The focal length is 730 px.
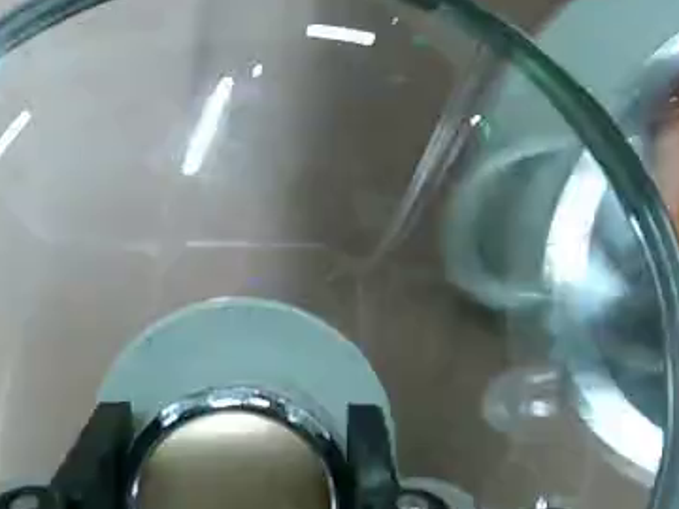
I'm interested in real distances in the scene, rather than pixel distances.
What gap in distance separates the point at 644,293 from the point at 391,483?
0.12 metres

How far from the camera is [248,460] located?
0.431 feet

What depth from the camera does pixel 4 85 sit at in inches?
8.19

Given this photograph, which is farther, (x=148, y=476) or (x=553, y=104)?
(x=553, y=104)

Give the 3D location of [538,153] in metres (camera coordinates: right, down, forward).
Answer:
(0.057, -0.029, 0.215)

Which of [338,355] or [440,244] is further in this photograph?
[440,244]

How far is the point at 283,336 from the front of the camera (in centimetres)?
15.1

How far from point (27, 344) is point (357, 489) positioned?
0.25 meters

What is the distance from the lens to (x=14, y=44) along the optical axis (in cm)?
18.0

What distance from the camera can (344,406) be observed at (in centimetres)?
14.5

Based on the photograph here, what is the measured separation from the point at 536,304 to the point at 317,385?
14.6 cm

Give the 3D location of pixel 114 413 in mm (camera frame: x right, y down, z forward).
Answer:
(-43, 30, 139)

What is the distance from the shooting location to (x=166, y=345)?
149mm

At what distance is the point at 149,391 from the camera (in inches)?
5.55

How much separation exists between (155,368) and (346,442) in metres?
0.04

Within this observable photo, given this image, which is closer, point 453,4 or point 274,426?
point 274,426

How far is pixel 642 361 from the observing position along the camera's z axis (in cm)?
21.7
